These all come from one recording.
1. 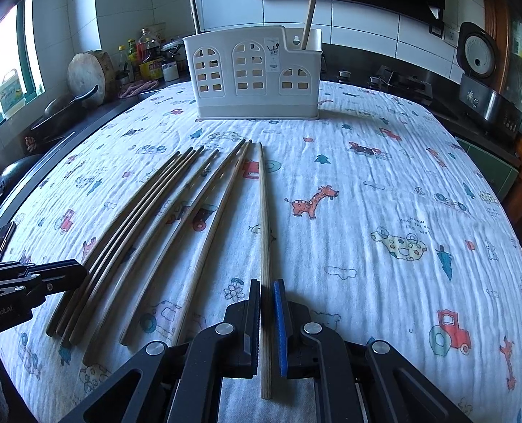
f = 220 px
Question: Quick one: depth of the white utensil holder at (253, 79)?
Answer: Approximately 271 mm

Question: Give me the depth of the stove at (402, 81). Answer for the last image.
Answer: Approximately 620 mm

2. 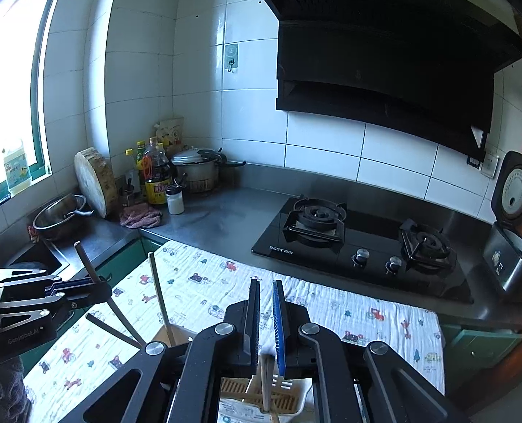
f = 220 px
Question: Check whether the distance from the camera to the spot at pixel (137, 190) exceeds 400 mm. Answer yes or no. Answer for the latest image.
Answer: Yes

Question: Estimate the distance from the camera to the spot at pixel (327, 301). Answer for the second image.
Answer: Approximately 451 mm

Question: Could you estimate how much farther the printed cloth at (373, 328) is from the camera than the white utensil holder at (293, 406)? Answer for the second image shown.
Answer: Approximately 203 mm

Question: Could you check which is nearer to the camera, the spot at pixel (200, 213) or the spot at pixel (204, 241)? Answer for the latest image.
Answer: The spot at pixel (204, 241)

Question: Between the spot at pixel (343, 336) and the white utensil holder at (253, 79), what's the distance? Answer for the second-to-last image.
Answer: Approximately 309 mm

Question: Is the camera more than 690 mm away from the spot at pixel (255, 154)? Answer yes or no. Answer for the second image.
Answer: Yes

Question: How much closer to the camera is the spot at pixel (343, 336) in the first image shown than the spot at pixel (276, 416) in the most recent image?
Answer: 61 mm

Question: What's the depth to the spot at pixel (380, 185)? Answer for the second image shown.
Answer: Approximately 851 mm

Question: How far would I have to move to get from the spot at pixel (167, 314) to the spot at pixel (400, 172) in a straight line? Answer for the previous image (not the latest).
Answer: Approximately 259 mm

